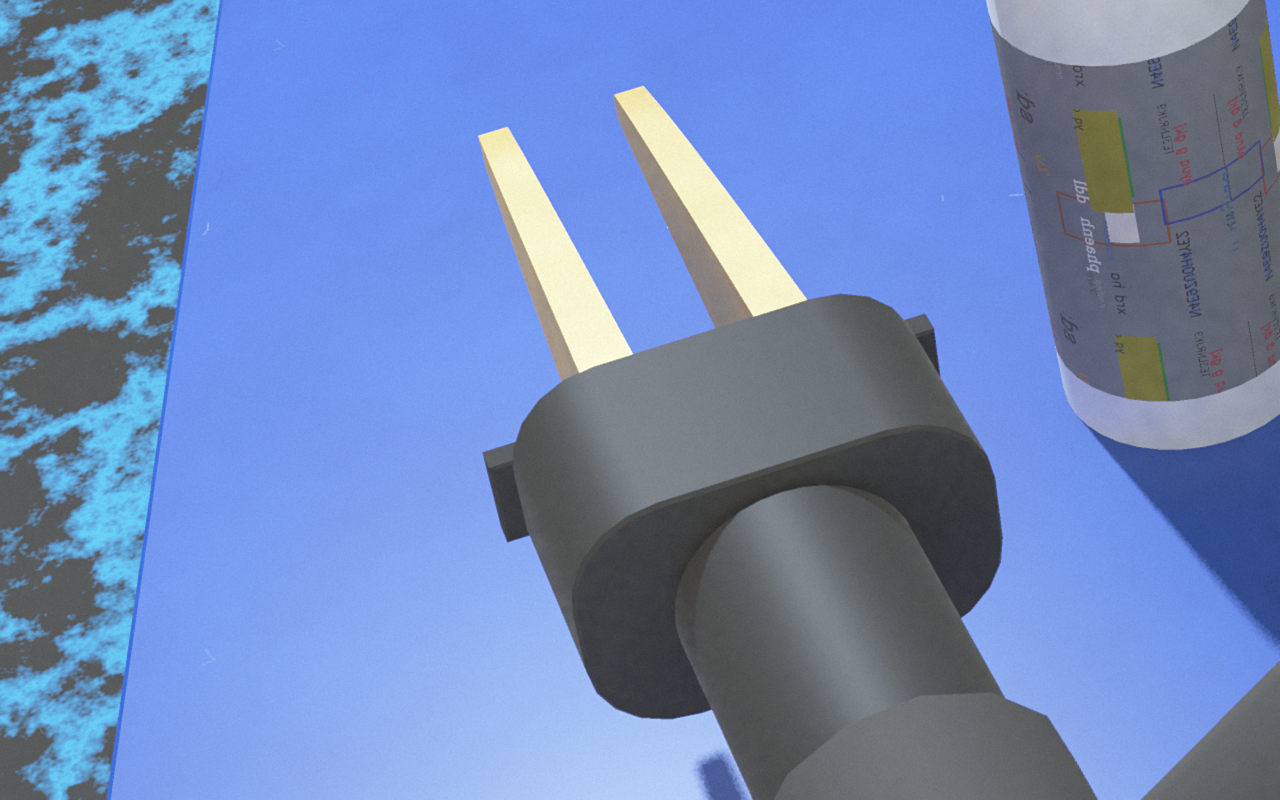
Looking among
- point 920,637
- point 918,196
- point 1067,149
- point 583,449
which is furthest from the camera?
point 918,196

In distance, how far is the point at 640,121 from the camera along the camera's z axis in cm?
72.0

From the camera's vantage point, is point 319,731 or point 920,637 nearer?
point 920,637

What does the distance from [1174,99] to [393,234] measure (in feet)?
0.887

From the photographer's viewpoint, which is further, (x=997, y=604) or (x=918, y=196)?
(x=918, y=196)

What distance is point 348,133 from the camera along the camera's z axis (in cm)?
96.8

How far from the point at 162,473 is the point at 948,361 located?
203mm

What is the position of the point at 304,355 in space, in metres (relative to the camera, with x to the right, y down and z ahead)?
(-0.088, -0.012, 0.895)

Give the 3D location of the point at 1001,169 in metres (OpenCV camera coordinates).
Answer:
(0.094, -0.060, 0.886)

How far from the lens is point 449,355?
88.0 cm

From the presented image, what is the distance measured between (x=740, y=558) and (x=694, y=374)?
0.148 ft

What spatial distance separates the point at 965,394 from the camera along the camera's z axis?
0.822m

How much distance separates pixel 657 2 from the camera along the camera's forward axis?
3.223 ft

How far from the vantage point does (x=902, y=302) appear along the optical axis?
0.854m

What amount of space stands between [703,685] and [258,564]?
10.28 inches

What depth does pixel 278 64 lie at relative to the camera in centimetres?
100.4

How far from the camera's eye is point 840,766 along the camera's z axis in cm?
54.2

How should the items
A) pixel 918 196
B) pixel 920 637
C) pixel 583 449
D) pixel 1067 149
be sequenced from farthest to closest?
1. pixel 918 196
2. pixel 1067 149
3. pixel 583 449
4. pixel 920 637

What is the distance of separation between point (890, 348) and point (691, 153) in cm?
9.7

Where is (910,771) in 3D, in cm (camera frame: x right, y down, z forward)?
(4.2, 5.8, 53.5)

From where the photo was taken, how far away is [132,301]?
7.078 ft

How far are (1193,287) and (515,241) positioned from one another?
0.519 ft

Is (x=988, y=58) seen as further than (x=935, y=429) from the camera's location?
Yes
